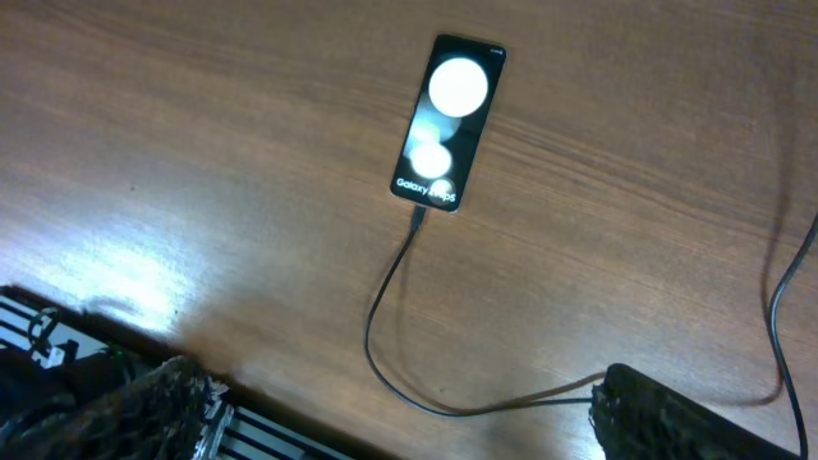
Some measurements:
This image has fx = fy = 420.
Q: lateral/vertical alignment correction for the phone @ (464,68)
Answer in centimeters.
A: 5.5 right, 4.6 up
